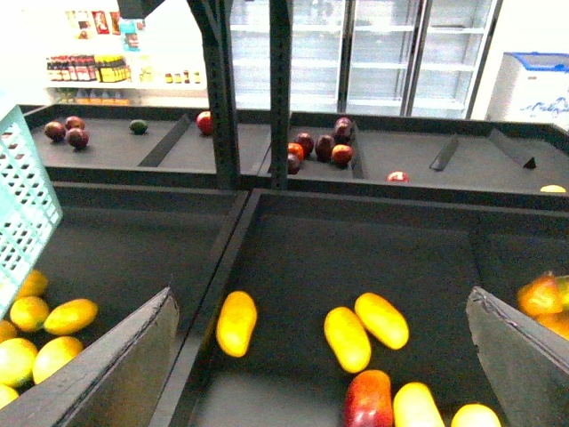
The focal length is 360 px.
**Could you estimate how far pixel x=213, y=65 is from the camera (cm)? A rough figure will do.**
Roughly 78cm.

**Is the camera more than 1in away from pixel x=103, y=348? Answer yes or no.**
Yes.

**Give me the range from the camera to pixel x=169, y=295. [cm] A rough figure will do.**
Roughly 10cm.

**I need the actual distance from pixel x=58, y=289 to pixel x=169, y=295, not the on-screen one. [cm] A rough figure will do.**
Roughly 76cm.

